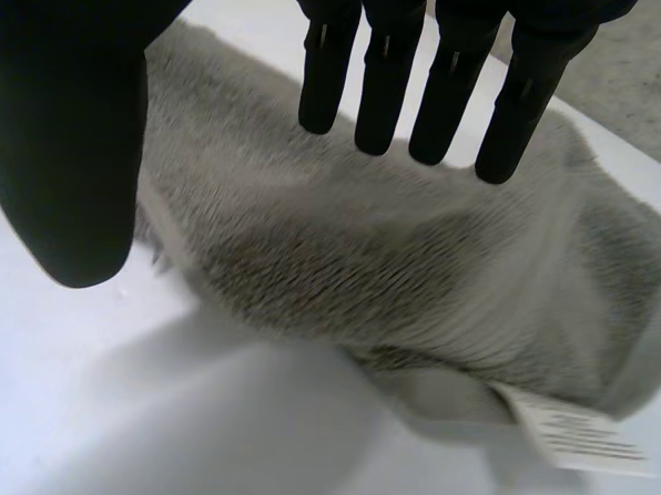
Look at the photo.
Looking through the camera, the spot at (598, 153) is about 50.3cm away.
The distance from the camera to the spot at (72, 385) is 20.8cm.
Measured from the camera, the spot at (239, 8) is 42.1cm away.
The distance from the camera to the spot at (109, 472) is 19.3cm.
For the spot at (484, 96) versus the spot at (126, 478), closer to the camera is the spot at (126, 478).
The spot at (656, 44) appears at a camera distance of 51.6cm.
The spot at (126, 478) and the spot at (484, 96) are 49.1cm apart.
